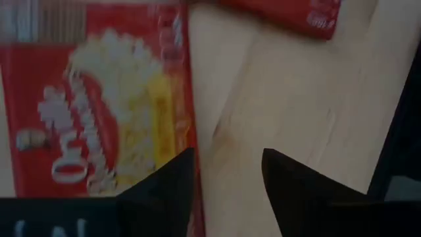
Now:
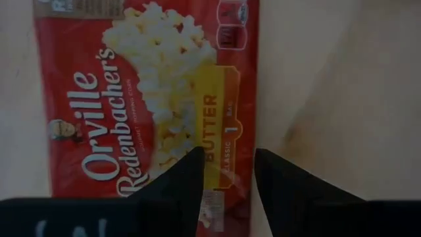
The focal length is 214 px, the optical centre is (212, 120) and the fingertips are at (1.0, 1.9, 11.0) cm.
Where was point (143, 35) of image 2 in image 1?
[104, 55]
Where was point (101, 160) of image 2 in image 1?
[70, 162]
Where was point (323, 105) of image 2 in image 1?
[237, 107]
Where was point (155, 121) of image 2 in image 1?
[118, 123]
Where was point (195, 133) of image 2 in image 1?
[152, 132]
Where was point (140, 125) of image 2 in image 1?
[105, 128]
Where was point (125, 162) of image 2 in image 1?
[94, 162]
